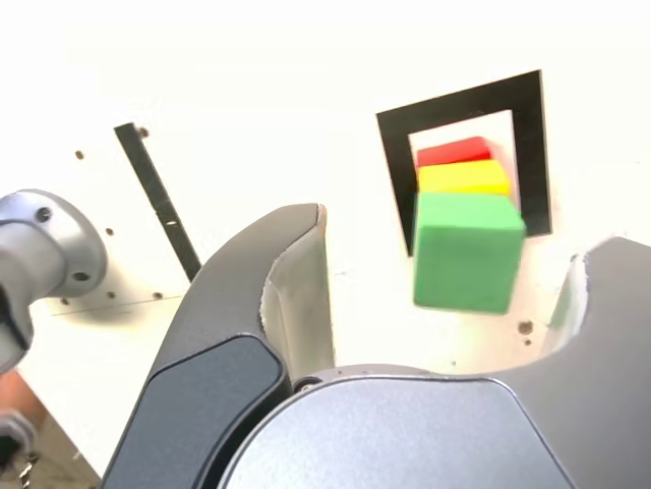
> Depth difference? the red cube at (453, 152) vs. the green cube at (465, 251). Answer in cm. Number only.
7.5
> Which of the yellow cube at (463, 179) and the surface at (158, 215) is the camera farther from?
surface at (158, 215)
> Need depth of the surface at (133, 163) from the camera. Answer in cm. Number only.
30.5
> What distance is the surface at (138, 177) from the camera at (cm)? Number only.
31.0
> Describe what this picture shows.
A gripper's grey fingers are open above a white surface, with green, yellow and red blocks lined up between them by a black square outline, and part of a metallic robot-like base at the left.
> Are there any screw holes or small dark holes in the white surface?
Yes, there are several small dark holes in the white surface.
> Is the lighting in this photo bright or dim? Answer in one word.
Bright
